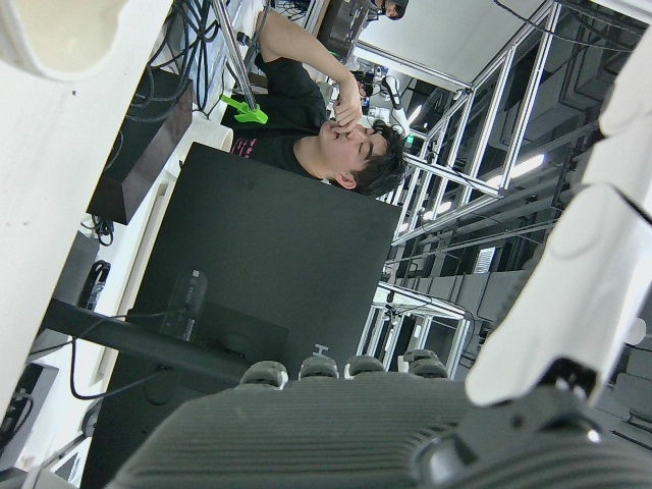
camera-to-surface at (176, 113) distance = 660 millimeters.
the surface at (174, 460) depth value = 82 millimeters.
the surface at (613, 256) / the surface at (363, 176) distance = 1215 millimeters.
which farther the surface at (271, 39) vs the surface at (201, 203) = The surface at (271, 39).
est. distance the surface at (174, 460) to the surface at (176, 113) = 647 millimeters.
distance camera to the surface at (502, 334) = 84 millimeters.
